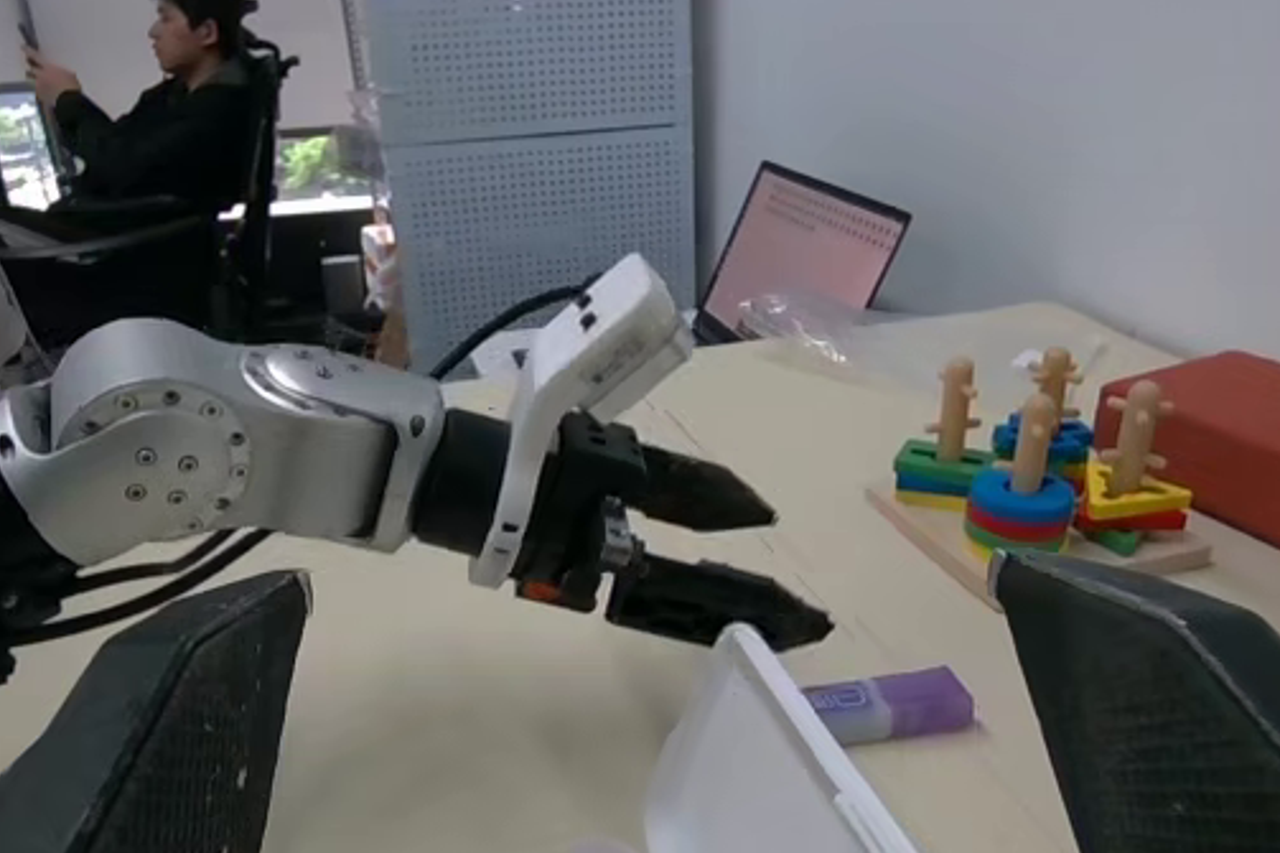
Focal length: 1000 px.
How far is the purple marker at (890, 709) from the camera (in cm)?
39.7
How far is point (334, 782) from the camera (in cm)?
38.4
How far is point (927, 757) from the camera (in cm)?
38.7
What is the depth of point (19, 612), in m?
0.296
